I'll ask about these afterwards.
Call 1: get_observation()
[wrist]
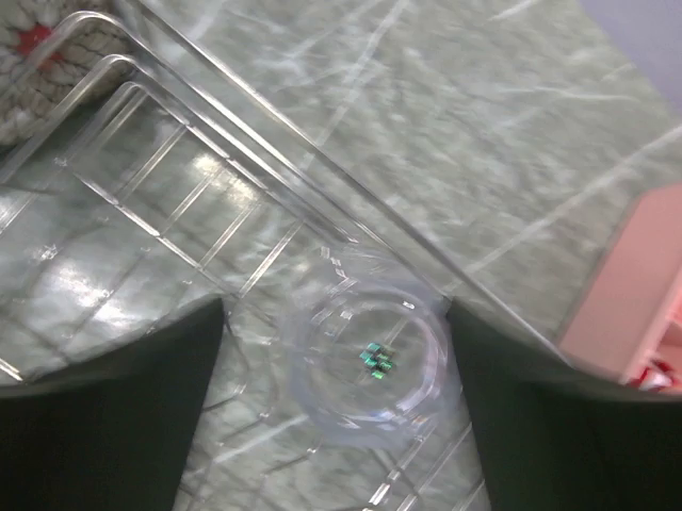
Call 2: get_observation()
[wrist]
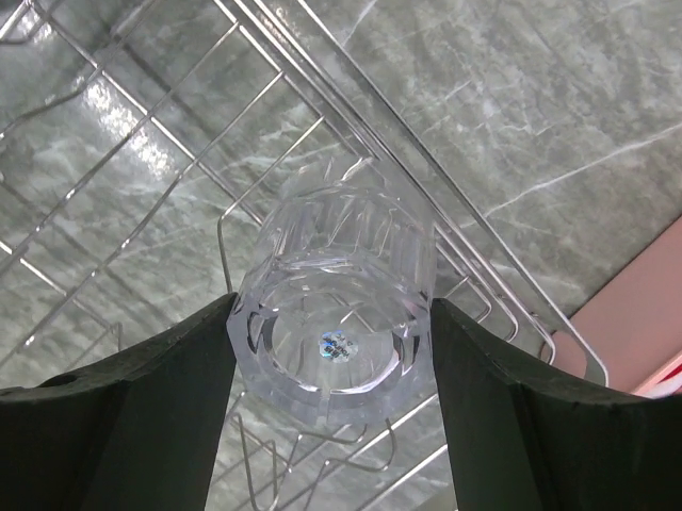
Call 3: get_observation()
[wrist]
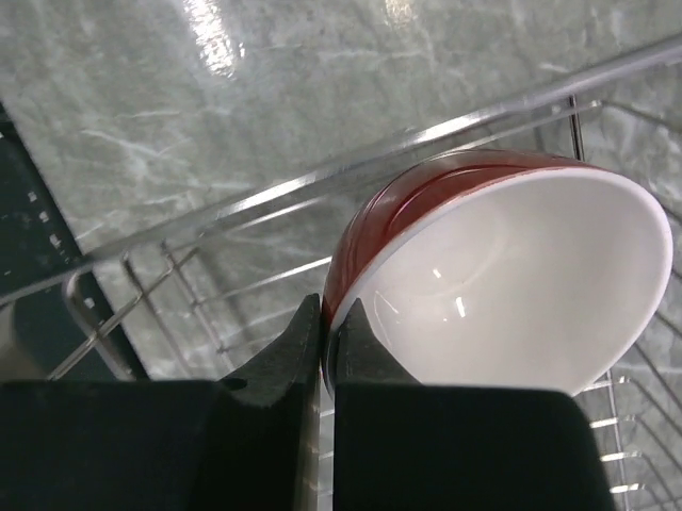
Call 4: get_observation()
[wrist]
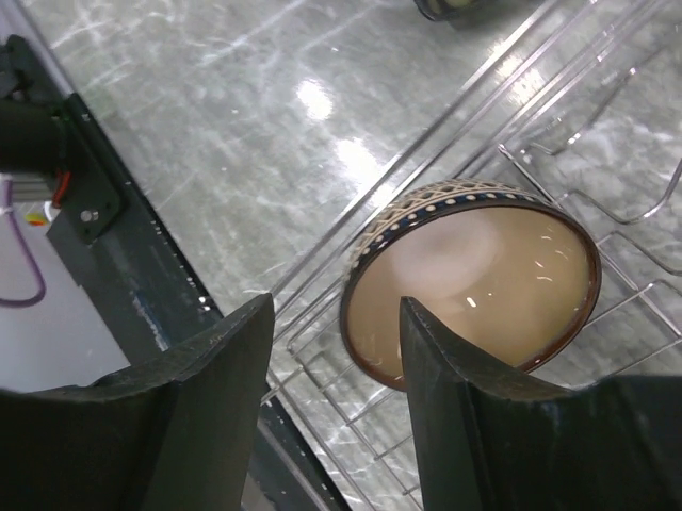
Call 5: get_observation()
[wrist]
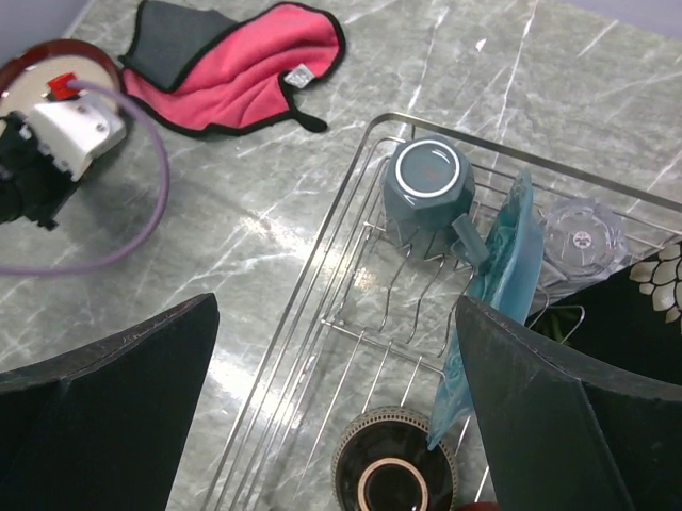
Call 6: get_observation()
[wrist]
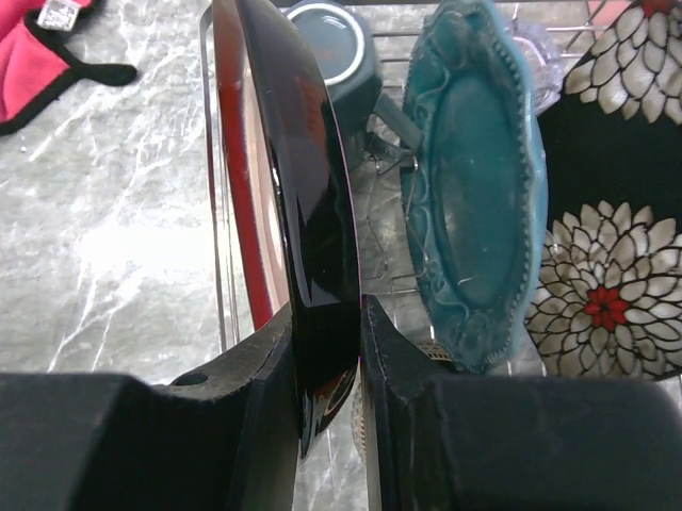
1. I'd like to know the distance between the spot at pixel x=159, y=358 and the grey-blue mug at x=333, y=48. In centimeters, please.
About 26.5 centimetres
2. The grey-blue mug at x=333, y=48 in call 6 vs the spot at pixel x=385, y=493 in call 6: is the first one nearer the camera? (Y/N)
N
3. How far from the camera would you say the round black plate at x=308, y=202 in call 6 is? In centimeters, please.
About 11.4 centimetres
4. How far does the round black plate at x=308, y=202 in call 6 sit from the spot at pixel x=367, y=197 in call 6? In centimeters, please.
About 25.2 centimetres
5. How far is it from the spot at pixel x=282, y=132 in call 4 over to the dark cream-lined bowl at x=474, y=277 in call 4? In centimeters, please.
About 17.6 centimetres
